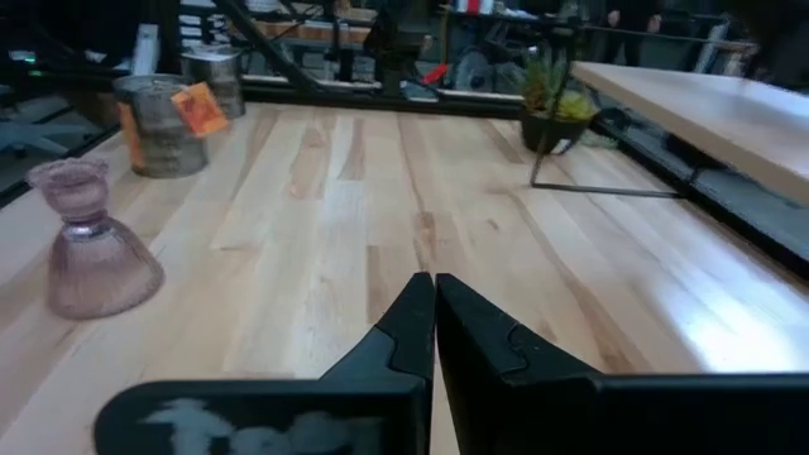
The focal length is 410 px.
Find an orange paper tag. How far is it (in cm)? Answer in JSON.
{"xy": [195, 101], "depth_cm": 41.4}
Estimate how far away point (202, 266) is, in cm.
31.9
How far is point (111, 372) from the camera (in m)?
0.232
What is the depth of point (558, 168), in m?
0.558
